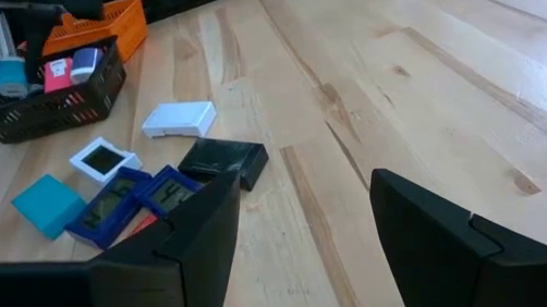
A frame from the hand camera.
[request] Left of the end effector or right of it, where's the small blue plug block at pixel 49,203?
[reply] left
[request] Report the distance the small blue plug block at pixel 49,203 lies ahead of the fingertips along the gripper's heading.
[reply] 146 mm
